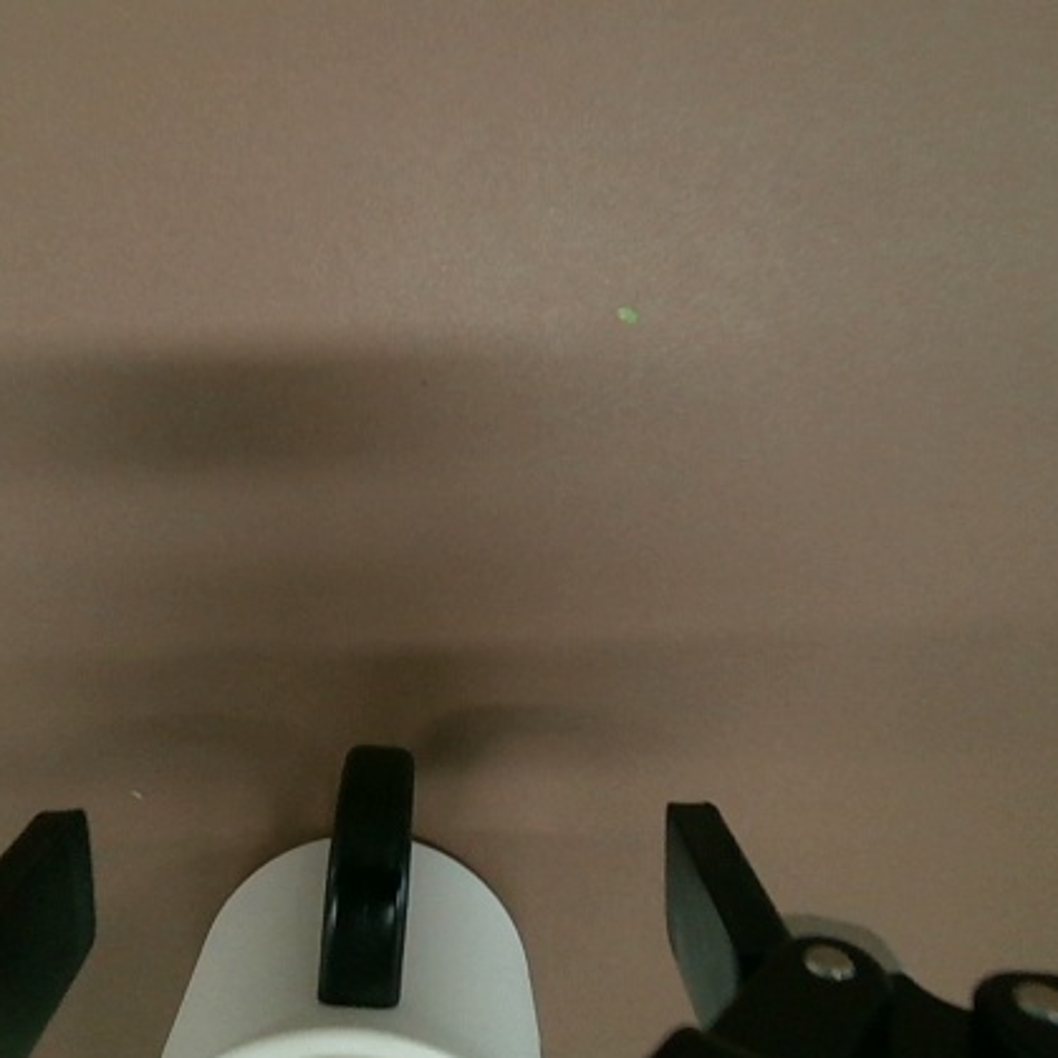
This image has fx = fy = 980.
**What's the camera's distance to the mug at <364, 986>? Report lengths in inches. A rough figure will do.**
roughly 7 in

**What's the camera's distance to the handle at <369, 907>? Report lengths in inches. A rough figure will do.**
roughly 8 in

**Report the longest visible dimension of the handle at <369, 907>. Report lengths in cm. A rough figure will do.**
roughly 5 cm

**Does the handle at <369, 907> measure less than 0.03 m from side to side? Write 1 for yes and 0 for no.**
1

